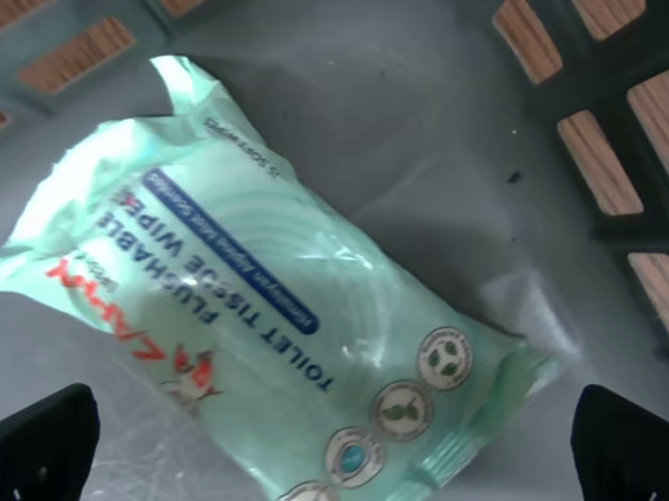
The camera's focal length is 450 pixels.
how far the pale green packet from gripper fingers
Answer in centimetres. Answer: 0.8 centimeters
